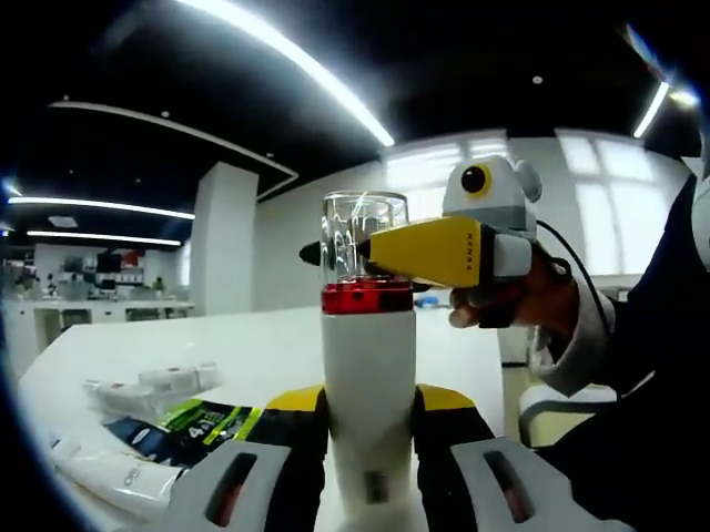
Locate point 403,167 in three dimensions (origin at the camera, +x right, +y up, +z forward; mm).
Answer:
(459, 1386, 2649)

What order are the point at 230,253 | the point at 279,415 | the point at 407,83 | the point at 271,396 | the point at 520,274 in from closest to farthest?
the point at 279,415, the point at 520,274, the point at 271,396, the point at 407,83, the point at 230,253

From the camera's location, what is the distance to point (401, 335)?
0.290 feet

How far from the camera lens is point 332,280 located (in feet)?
0.298

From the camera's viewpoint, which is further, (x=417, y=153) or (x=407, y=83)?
(x=417, y=153)

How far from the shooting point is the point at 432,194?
2486mm

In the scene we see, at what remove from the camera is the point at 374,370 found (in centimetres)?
8.4

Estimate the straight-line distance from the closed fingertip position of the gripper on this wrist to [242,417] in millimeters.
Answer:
155

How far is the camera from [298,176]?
3.315 meters

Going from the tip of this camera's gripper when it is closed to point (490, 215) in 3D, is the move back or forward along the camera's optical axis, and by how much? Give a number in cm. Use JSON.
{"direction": "forward", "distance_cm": 2.8}

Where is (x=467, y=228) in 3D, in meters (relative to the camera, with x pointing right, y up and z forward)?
(0.038, 0.019, 0.082)

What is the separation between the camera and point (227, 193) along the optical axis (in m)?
2.503

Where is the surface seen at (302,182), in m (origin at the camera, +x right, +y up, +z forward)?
(-1.013, 1.555, 3.417)

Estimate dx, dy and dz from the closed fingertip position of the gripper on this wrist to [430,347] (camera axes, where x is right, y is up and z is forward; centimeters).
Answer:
(13.8, -9.0, 33.9)

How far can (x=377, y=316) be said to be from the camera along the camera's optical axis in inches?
3.38

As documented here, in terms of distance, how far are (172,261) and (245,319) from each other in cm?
478.7

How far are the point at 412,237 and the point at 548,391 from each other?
387 mm

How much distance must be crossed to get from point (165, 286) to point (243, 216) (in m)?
2.907

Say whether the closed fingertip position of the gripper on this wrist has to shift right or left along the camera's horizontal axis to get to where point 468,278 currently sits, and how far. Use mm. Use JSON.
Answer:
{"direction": "right", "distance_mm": 42}

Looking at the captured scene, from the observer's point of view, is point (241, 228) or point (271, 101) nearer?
point (271, 101)

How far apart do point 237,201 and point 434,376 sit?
3.163 metres

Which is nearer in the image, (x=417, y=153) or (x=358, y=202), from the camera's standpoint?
(x=358, y=202)

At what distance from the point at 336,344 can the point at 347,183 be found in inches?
126.77

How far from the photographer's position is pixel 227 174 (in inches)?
97.25

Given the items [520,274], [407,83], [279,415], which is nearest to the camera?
[279,415]

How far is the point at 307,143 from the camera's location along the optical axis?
104.28 inches

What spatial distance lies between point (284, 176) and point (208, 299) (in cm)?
217.3
